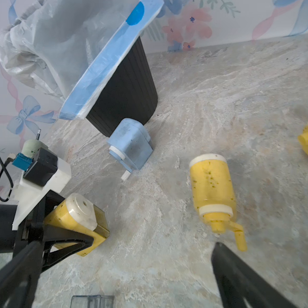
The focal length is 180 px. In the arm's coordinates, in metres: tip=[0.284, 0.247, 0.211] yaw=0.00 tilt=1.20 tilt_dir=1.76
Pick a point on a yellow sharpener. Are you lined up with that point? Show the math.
Yellow sharpener: at (84, 208)
Spot straight below the gripper: (195, 285)
Gap right in the image ~ -0.122 m
Gap up in the image ~ 0.081 m
Image right, in the arm's axes = (cos(yaw), sin(yaw)) = (cos(0.00), sin(0.00)) = (1.000, 0.000)
Image up, in the arm's axes = (-sin(yaw), cos(yaw)) = (0.000, 1.000)
Move = gap right * image right + gap up * image up = -0.122 * (1.000, 0.000) + 0.081 * (0.000, 1.000) = (-0.122, 0.081) m
Target = tip + move = (0.284, 0.247) + (-0.122, 0.081) = (0.162, 0.328) m
Distance to move = sqrt((-0.122)**2 + 0.081**2) = 0.146 m
Lined up (within 0.02 m)? 0.146 >= 0.02, so no
